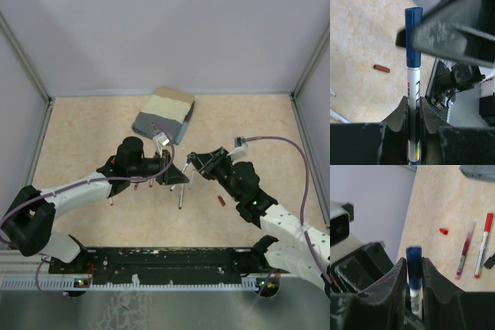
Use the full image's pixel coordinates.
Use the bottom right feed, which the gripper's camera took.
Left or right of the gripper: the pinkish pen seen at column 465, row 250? Right.
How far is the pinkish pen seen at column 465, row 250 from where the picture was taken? 419 mm.
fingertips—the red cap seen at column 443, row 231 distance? 369 mm.
